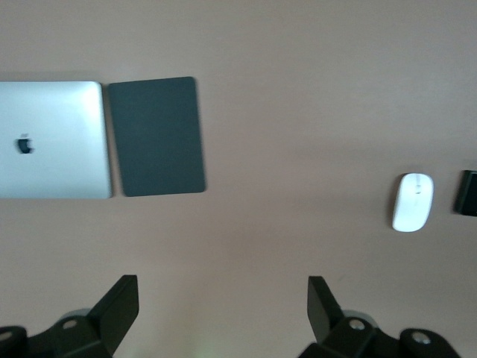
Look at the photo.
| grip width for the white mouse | 63 mm |
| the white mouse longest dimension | 110 mm |
